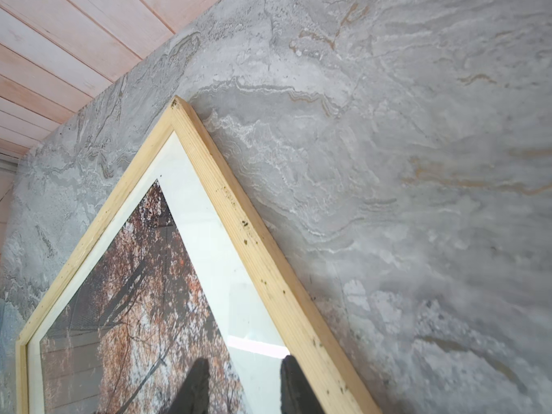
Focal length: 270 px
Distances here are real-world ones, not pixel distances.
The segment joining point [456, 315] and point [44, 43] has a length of 0.498m.
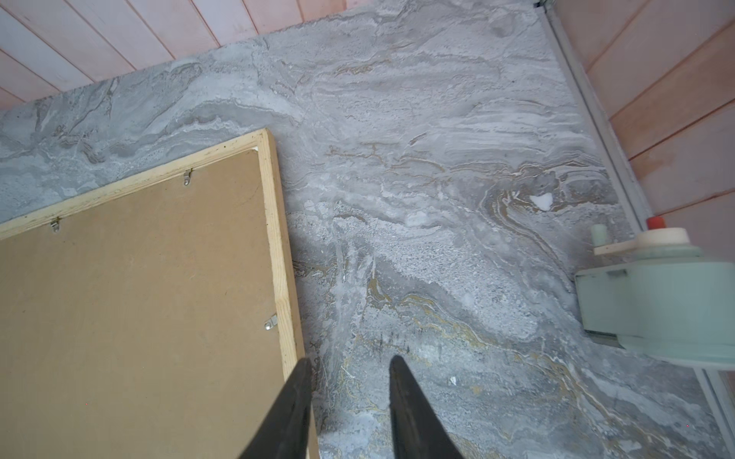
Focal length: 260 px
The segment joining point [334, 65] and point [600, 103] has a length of 0.353m.
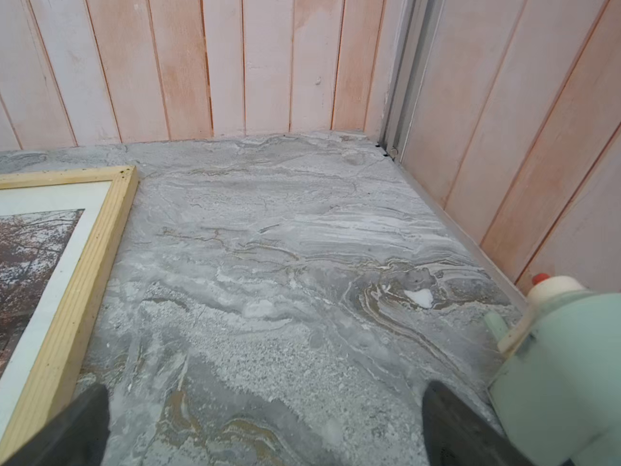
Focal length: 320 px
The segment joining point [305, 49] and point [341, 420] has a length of 0.420m.
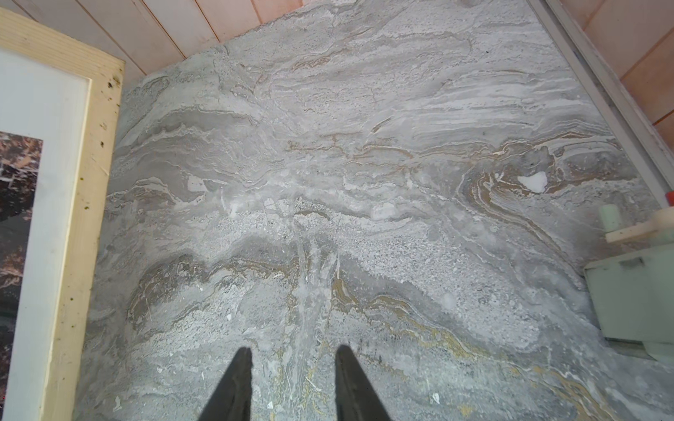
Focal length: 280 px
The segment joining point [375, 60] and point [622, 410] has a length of 0.353m.
